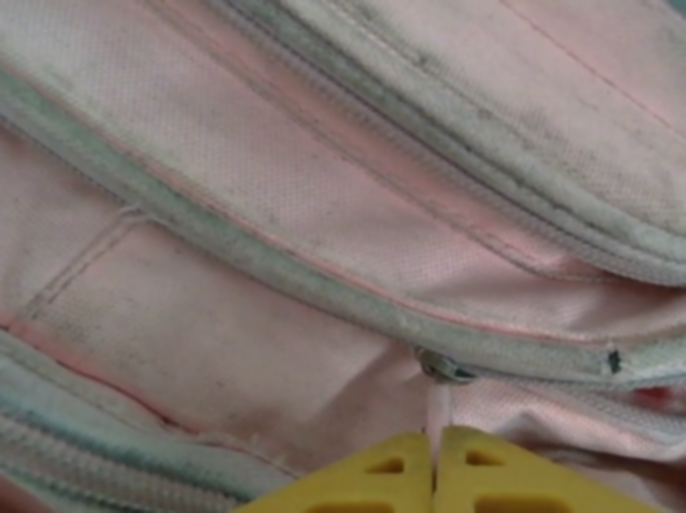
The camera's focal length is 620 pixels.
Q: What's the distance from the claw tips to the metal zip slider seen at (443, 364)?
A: Roughly 1.5 centimeters.
